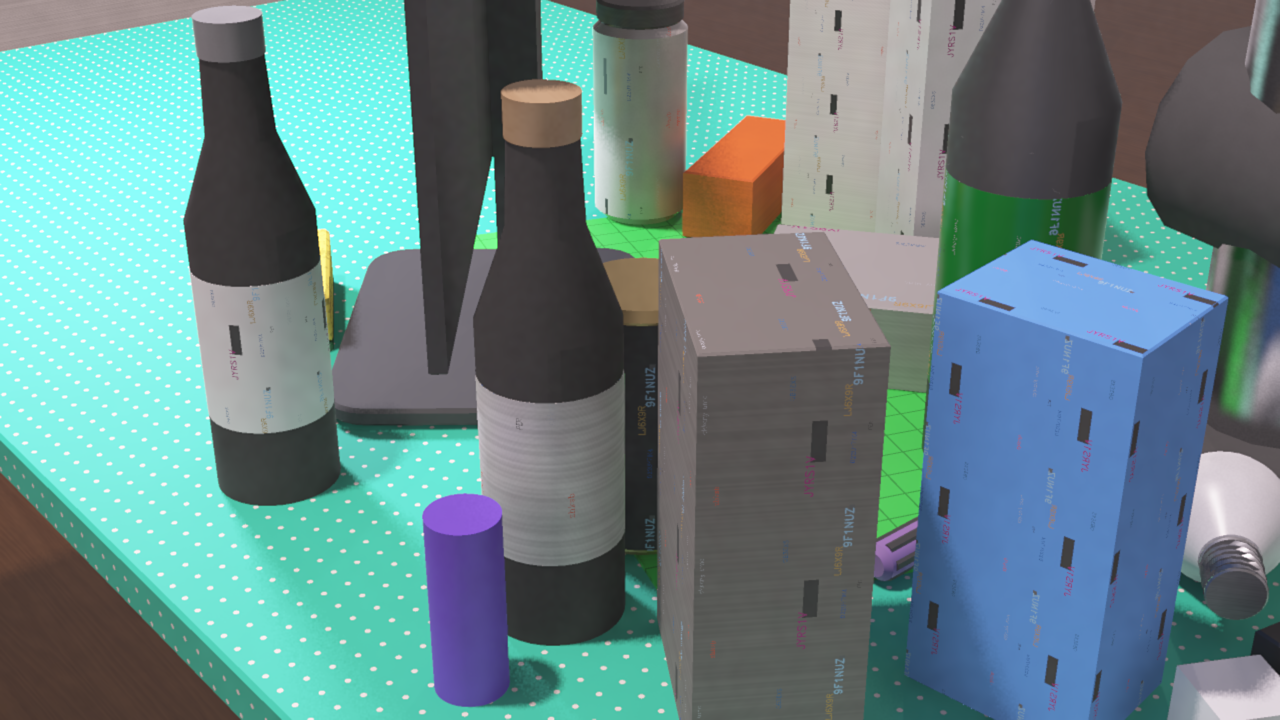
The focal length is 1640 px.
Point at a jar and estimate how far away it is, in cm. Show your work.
Location: (640, 109)
Endpoints: (594, 112), (686, 112)
Apparent size = 686 − 594 = 92 px
True size ≈ 6.1 cm
Distance from the camera = focal length × true size ÷ apparent size = 1640 × 6.1 ÷ 92 = 108.7 cm
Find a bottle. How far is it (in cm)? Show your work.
Location: (256, 280)
Endpoints: (188, 263), (319, 247)
Apparent size = √((319 − 188)² + (263 − 247)²) = 132 px
True size ≈ 5.9 cm
Distance from the camera = focal length × true size ÷ apparent size = 1640 × 5.9 ÷ 132 = 73.3 cm
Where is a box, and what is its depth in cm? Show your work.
Location: (1058, 483)
Endpoints: (923, 464), (1191, 510)
Apparent size = √((1191 − 923)² + (510 − 464)²) = 272 px
True size ≈ 10.2 cm
Distance from the camera = focal length × true size ÷ apparent size = 1640 × 10.2 ÷ 272 = 61.5 cm
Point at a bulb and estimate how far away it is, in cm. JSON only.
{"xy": [1233, 533], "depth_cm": 68.5}
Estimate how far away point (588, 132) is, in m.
1.288
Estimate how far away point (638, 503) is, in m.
0.728
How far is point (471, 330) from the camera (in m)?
0.935
